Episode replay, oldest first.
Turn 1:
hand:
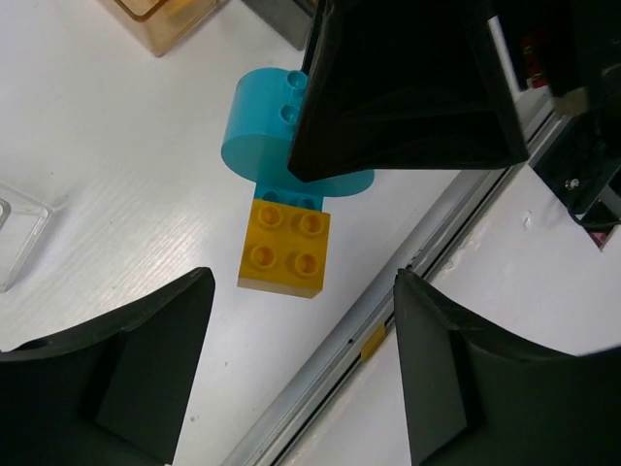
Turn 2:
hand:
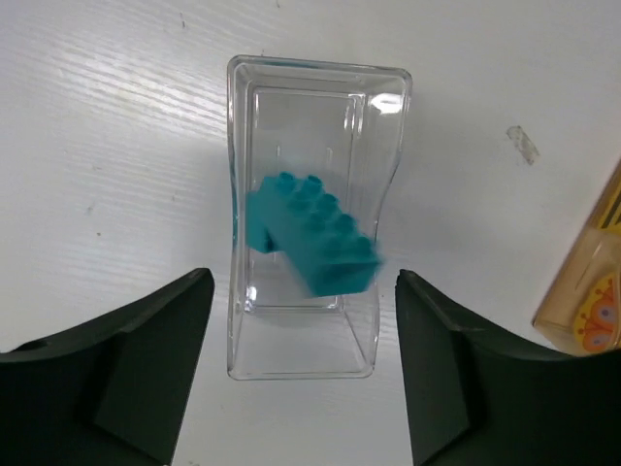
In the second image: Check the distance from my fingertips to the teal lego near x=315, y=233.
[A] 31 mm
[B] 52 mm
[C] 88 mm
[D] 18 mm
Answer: [A] 31 mm
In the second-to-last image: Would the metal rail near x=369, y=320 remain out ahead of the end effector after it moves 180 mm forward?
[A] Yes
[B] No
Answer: [B] No
